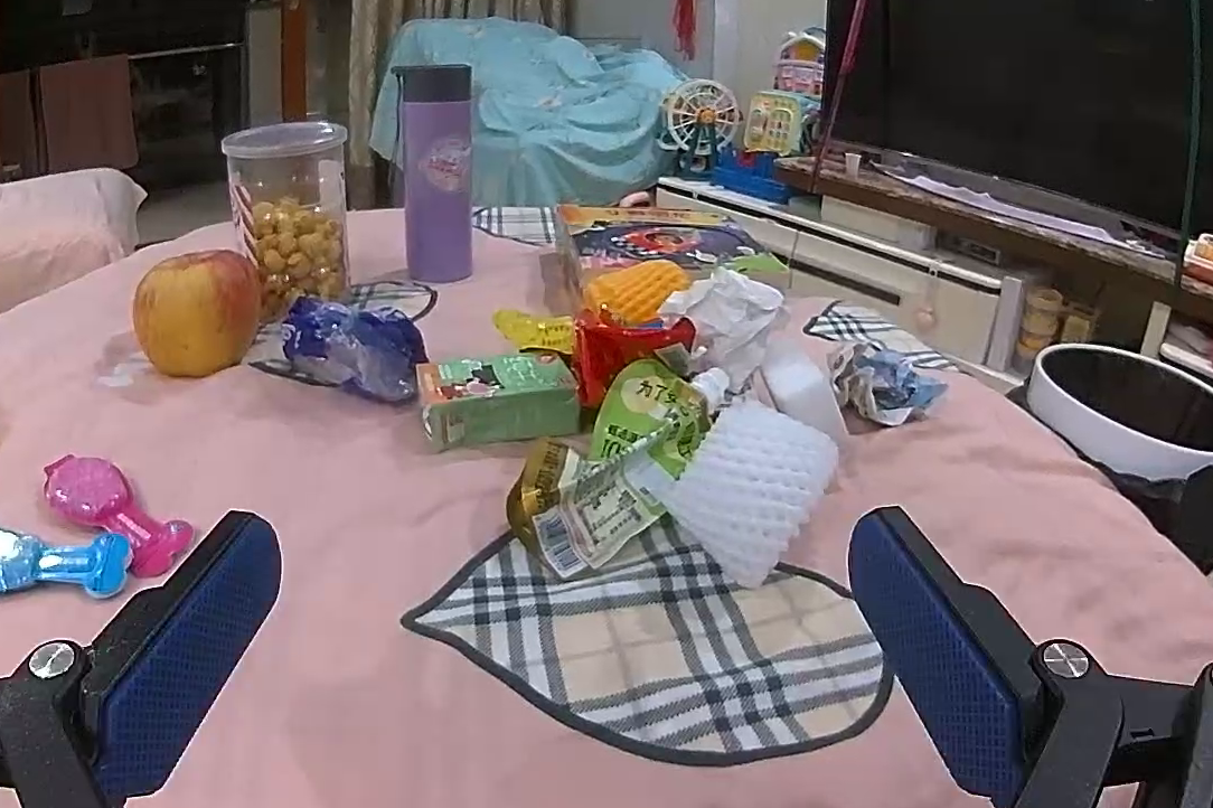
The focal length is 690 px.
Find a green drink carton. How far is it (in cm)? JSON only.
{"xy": [499, 401], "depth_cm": 36.3}
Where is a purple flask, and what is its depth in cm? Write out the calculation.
Position in the image: (434, 175)
Endpoints: (401, 174), (471, 174)
Size in the image = 471 − 401 = 70 px
Actual size ≈ 6.2 cm
Depth = focal length × actual size / size in the image = 690 × 6.2 / 70 = 61.1 cm
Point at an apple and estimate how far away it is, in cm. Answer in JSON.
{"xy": [194, 315], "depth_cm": 39.7}
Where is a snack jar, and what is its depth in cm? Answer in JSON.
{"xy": [287, 225], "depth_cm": 50.8}
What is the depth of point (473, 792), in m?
0.175
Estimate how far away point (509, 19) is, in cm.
263.1
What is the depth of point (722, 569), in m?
0.263
